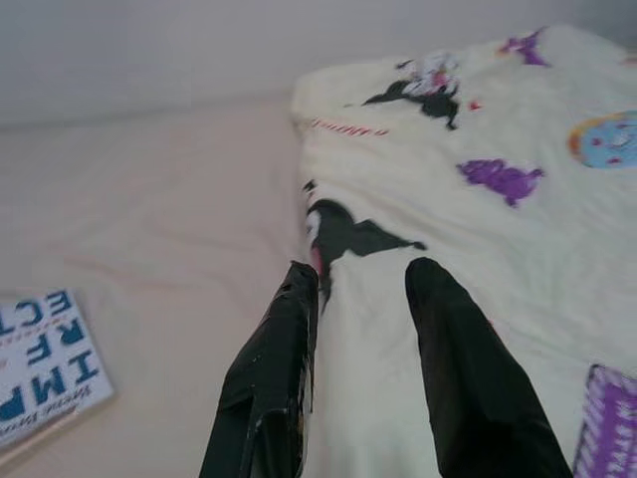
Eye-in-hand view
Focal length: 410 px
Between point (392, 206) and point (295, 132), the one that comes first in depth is point (392, 206).
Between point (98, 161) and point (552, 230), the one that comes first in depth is point (552, 230).
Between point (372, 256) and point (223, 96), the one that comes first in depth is point (372, 256).
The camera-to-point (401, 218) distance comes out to 52 centimetres.
